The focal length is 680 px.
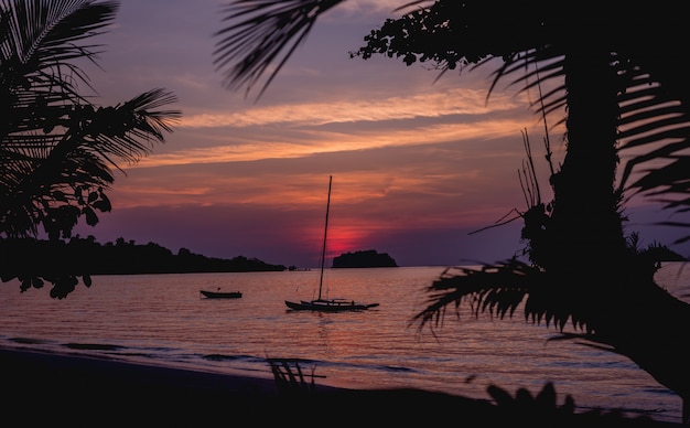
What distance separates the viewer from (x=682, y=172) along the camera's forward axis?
1.33 meters

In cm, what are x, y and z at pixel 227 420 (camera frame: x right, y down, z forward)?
(-113, 199, 655)

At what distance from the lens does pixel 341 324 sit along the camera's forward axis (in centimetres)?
6494

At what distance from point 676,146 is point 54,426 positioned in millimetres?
7564

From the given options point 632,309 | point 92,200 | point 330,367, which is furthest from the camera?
point 330,367

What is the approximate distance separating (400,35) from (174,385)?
9701mm

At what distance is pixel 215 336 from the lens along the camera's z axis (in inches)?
2151

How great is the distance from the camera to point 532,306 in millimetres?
2795

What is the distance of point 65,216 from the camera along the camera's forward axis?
7.24 m

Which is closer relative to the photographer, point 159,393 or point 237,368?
point 159,393

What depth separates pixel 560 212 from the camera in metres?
2.89

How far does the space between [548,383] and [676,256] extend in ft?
4.53

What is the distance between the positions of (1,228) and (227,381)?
37.0 feet

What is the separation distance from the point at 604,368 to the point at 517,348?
1046 cm

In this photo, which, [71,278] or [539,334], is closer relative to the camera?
[71,278]

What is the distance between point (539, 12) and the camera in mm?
1658

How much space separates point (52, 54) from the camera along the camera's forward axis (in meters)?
5.94

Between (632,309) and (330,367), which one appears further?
(330,367)

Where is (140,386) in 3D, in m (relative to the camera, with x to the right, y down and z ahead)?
(-3.51, 2.96, 11.68)

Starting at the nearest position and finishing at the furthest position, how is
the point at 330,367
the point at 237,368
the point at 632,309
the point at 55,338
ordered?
the point at 632,309 → the point at 237,368 → the point at 330,367 → the point at 55,338

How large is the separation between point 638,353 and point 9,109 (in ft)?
17.7

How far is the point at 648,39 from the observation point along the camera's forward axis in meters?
1.37

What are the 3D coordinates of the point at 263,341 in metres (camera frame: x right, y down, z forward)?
(-6.11, 9.60, 51.38)
